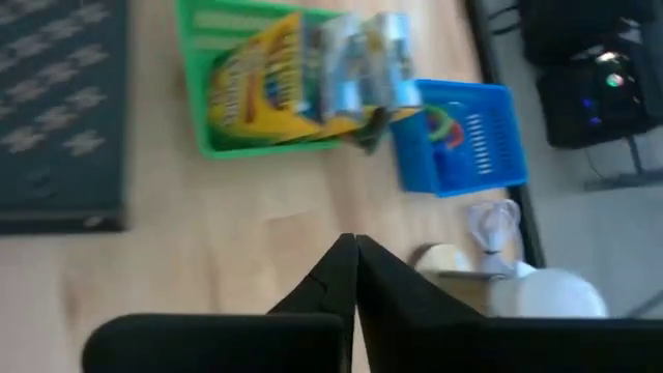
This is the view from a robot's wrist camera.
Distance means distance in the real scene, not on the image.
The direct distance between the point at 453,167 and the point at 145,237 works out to 329 mm.
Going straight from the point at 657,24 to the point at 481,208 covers 2338 mm.
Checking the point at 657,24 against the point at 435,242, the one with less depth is the point at 435,242.
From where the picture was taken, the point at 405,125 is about 334 mm away.
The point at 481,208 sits 414 mm from the camera.
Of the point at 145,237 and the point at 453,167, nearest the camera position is the point at 145,237.
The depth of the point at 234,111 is 228 mm.
